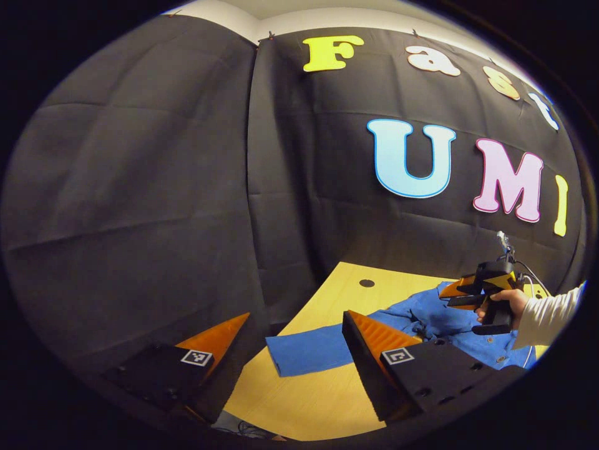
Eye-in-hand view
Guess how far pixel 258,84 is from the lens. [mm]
Depth: 667 millimeters.
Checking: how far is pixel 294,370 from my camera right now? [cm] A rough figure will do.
Close to 28 centimeters.
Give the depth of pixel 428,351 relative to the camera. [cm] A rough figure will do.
Close to 6 centimeters.
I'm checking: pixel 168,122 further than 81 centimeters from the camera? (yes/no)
no
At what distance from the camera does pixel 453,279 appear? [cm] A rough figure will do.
Maybe 60 centimeters.
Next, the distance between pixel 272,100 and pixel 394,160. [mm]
It's about 579 millimeters.
